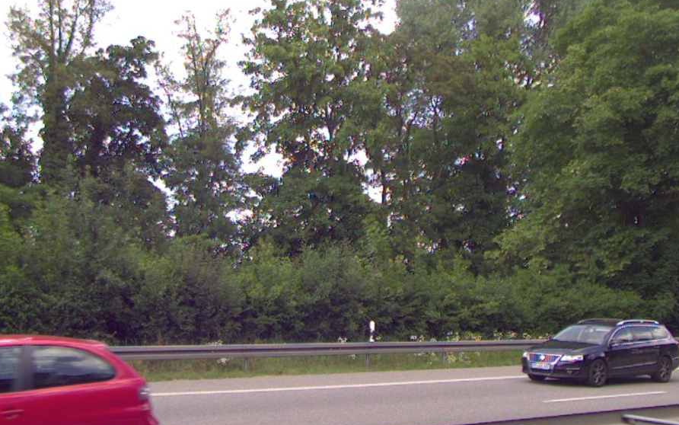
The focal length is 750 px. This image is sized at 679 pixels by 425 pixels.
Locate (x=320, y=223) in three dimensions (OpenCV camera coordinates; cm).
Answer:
(-122, 65, 4536)

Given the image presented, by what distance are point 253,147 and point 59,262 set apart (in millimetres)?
31634

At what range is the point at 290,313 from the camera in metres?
21.4

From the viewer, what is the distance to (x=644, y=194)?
110 feet

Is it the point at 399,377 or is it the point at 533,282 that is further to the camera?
the point at 533,282

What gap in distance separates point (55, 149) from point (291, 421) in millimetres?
33491

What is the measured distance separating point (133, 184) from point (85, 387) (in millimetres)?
30291

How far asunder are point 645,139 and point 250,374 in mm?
28664

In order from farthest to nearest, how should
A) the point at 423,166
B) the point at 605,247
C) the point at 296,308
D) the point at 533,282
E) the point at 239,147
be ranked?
the point at 423,166 → the point at 239,147 → the point at 605,247 → the point at 533,282 → the point at 296,308

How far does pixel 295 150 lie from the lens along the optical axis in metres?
48.6

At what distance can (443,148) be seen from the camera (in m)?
58.2

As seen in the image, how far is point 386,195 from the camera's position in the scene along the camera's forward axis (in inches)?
2053

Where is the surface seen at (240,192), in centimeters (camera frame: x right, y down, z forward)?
(-578, -113, 4344)

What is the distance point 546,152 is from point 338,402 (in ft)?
88.1

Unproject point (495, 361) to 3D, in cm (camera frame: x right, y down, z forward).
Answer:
(453, 426, 2279)

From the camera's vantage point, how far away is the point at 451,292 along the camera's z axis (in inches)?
1050

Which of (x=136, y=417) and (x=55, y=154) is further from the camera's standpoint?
(x=55, y=154)

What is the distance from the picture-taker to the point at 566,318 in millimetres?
29636

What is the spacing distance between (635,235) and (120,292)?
2260 cm

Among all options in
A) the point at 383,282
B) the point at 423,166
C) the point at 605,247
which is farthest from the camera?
the point at 423,166

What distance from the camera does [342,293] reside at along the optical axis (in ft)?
74.6

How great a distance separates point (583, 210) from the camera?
1550 inches

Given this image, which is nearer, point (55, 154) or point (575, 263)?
point (575, 263)
